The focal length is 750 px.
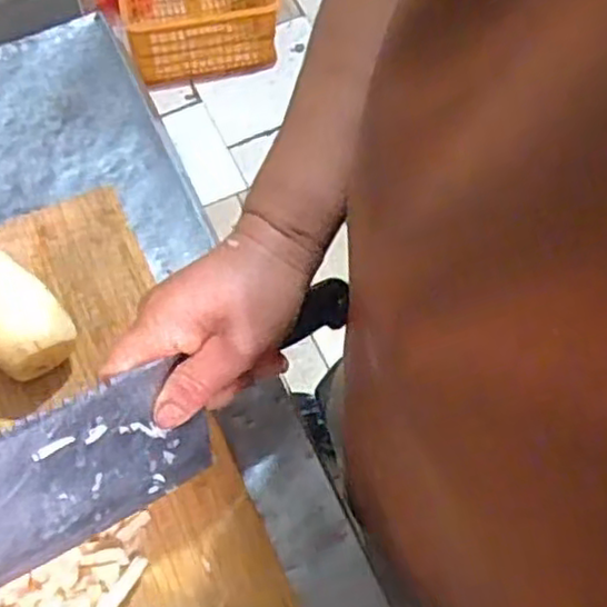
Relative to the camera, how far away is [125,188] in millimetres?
581

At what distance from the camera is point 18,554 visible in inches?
13.64

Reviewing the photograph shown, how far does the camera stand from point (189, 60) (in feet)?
5.14

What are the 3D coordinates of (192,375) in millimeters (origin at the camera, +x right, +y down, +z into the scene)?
(-56, 36, 373)

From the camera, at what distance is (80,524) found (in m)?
0.37

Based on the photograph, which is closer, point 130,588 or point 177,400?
point 177,400

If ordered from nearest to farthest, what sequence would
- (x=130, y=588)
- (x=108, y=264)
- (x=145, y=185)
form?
1. (x=130, y=588)
2. (x=108, y=264)
3. (x=145, y=185)

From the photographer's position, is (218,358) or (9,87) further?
(9,87)

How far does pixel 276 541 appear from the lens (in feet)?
1.56

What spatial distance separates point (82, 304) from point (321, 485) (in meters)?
0.21

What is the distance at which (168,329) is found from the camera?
1.190ft

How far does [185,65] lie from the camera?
61.94 inches

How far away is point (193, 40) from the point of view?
153.0cm

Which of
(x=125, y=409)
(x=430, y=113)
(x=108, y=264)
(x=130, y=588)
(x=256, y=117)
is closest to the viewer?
(x=430, y=113)

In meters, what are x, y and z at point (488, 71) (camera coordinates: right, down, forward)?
(0.053, -0.067, 0.228)

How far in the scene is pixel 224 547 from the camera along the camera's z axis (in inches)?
17.66

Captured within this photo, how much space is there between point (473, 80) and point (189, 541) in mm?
327

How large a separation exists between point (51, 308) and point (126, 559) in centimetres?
16.4

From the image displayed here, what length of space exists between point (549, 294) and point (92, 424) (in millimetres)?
232

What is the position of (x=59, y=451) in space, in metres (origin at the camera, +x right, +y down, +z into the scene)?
(-0.117, 0.071, 0.347)

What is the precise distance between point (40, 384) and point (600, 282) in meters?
0.38

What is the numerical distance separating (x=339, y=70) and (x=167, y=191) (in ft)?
0.74
